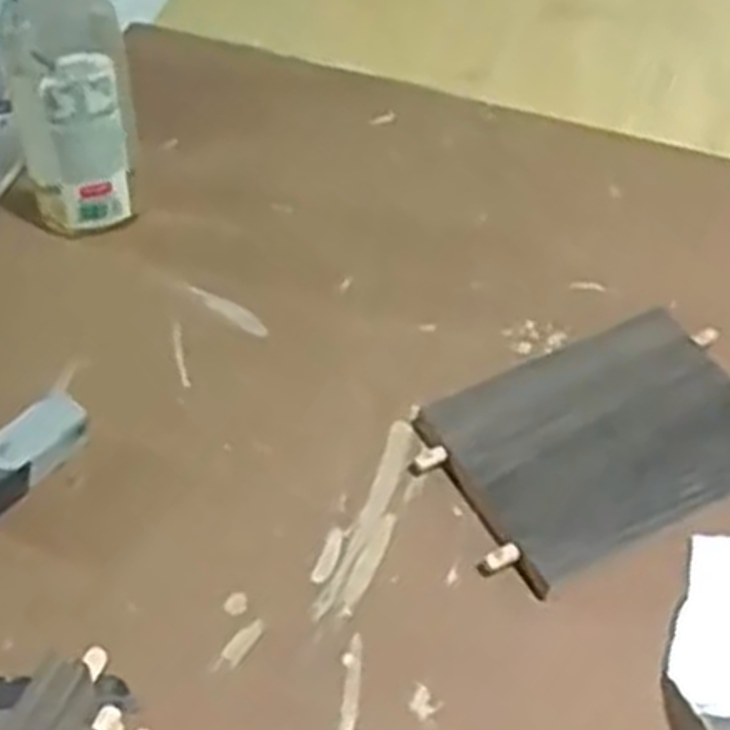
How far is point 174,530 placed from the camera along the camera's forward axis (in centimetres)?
58.8

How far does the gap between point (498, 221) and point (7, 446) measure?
0.320m

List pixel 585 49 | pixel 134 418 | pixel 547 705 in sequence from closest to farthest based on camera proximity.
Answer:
pixel 547 705, pixel 134 418, pixel 585 49

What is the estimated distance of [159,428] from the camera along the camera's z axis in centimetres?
62.6

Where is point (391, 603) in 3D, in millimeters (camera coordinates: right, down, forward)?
(12, 111, 570)

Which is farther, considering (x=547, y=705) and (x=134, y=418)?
(x=134, y=418)

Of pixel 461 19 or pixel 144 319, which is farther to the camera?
pixel 461 19

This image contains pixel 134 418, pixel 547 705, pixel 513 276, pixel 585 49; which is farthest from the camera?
pixel 585 49

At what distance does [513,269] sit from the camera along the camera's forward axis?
27.81 inches

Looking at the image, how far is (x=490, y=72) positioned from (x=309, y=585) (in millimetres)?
410

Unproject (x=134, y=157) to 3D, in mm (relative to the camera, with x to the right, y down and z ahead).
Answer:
(-136, -122, 717)

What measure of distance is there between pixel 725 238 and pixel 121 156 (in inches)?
13.86

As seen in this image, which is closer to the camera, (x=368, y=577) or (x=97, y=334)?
(x=368, y=577)

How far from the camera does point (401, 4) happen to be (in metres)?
0.877

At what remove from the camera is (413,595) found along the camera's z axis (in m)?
0.574

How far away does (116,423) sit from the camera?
62.5 cm

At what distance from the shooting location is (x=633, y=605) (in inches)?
22.52

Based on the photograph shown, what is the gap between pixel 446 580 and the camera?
0.580 meters

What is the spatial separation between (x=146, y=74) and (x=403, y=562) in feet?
1.254

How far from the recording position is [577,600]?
0.574 meters

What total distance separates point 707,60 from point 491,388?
0.342 meters

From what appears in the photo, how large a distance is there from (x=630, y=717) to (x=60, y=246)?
392mm

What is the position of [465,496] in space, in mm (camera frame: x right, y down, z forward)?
(49, 64, 601)
